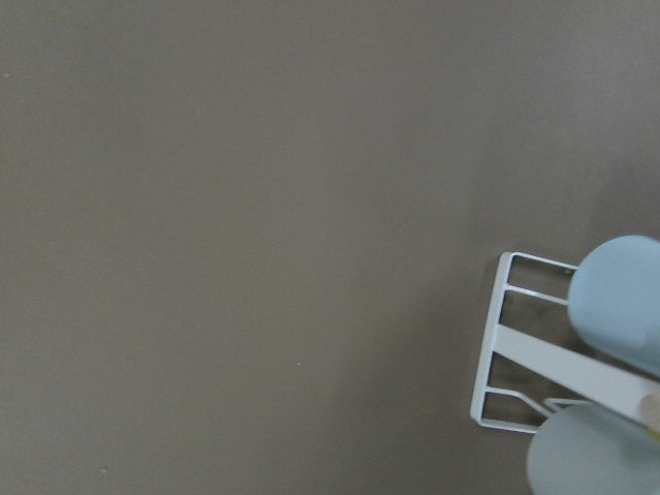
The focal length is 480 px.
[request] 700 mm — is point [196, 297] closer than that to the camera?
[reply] yes
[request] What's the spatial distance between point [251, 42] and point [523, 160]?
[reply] 217 mm
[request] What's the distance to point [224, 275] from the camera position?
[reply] 332 mm
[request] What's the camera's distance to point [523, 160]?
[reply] 366 mm
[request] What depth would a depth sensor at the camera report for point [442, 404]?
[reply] 359 mm
